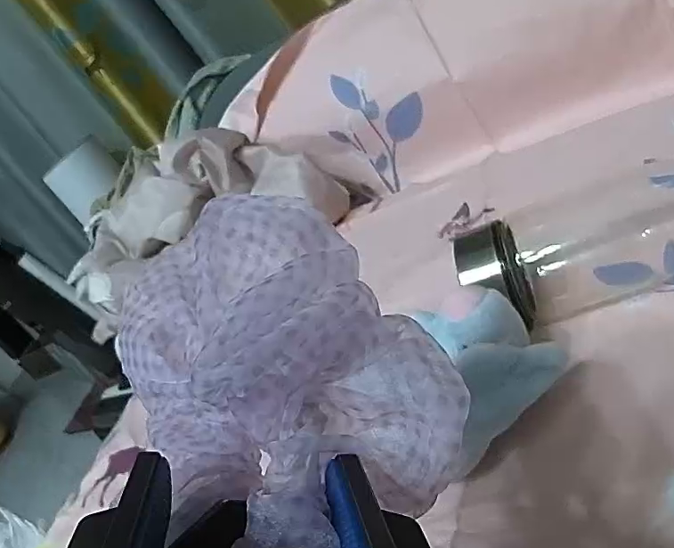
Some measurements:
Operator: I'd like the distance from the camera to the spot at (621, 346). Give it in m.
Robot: roughly 0.267 metres
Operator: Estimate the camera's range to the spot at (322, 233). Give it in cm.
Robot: roughly 13.9 centimetres
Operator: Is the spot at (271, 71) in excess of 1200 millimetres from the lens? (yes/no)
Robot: no
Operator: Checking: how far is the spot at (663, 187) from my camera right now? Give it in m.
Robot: roughly 0.336 metres
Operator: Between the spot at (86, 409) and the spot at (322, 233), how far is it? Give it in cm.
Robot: roughly 175.7 centimetres
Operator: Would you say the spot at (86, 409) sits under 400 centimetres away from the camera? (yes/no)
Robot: yes
